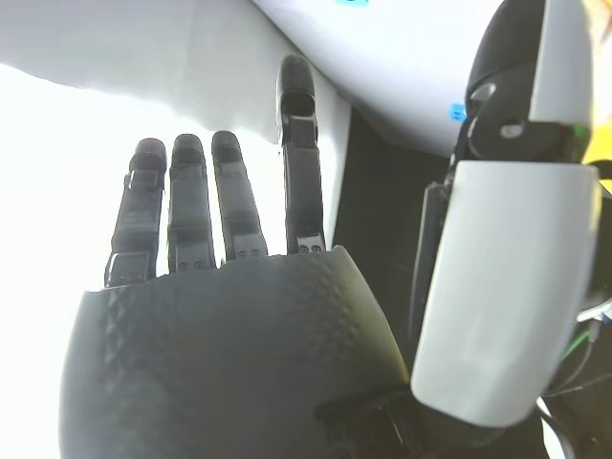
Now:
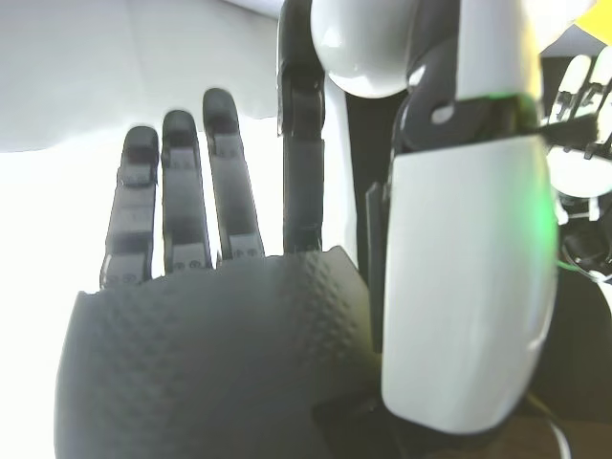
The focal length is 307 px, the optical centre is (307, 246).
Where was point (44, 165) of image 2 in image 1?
[71, 109]
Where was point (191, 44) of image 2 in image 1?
[245, 61]
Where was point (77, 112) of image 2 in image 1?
[125, 73]
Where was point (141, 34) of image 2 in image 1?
[207, 34]
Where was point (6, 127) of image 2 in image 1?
[50, 56]
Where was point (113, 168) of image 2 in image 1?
[136, 140]
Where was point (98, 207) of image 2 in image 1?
[106, 172]
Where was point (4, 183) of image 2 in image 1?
[22, 108]
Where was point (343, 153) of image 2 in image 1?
[335, 208]
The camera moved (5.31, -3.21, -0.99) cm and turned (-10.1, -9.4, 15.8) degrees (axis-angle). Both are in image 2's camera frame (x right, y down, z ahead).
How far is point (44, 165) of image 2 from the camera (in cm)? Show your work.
Match in image 1: (71, 109)
Lens distortion: too large to triangulate
Depth: about 26.4 cm
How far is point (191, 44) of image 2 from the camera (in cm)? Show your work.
Match in image 1: (245, 61)
Lens distortion: too large to triangulate
Depth: about 37.0 cm
